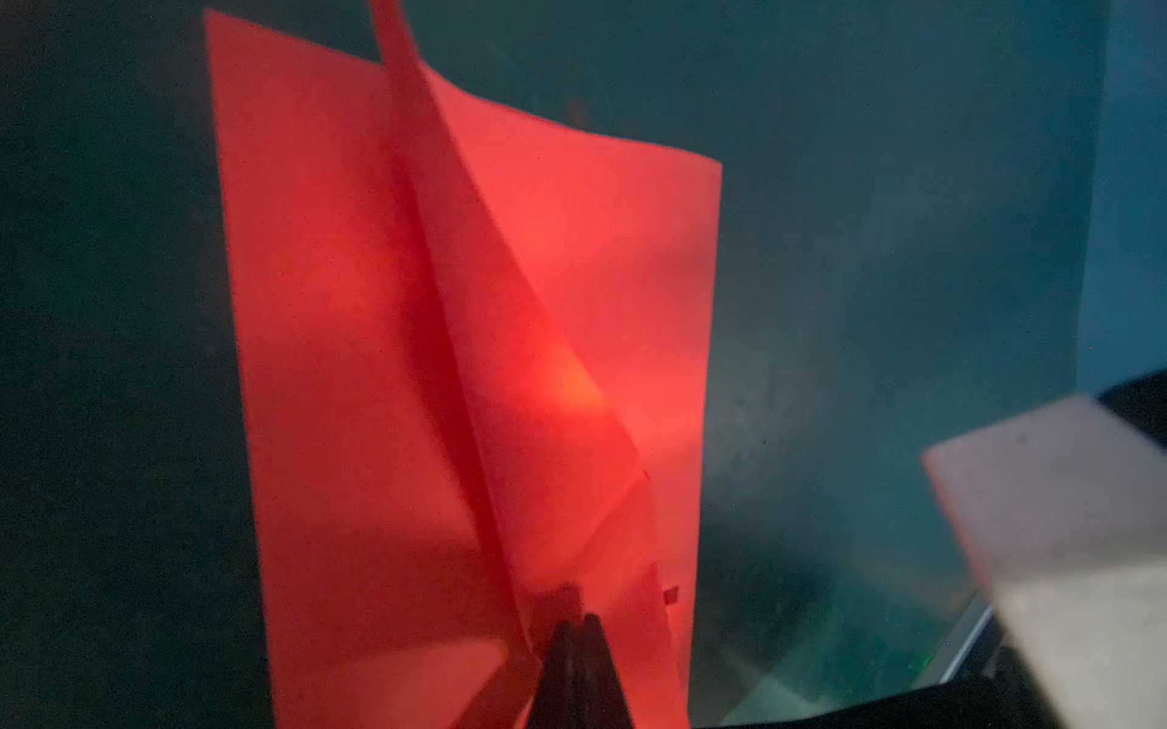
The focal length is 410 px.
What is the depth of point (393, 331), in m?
0.07
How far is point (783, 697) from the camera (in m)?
0.15
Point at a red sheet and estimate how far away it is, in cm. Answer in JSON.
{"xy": [419, 290], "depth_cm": 7.0}
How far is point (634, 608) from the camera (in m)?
0.10
